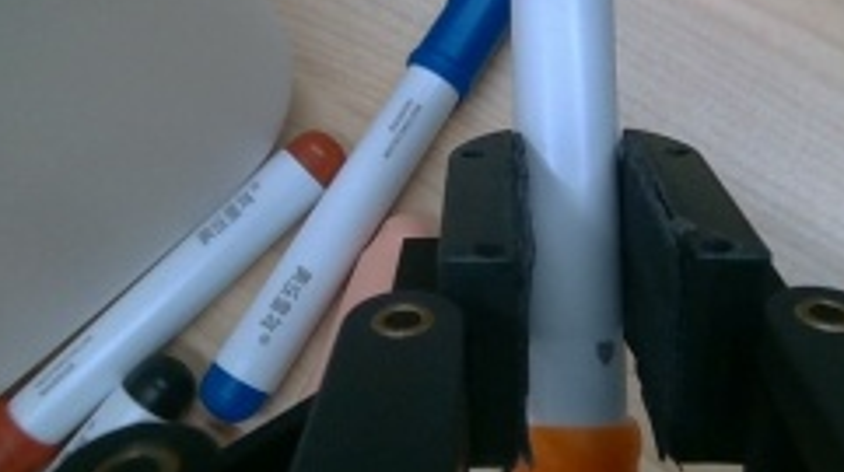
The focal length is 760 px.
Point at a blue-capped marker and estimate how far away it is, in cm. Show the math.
Location: (450, 57)
Edges: (343, 165), (393, 198)
Apparent size = √((393 - 343)² + (198 - 165)²) = 60 px
Real size ≈ 1.4 cm
Distance = focal length × real size / apparent size = 760 × 1.4 / 60 = 17.7 cm
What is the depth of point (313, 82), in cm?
19.6
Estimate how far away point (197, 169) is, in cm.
15.7
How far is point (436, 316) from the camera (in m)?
0.072
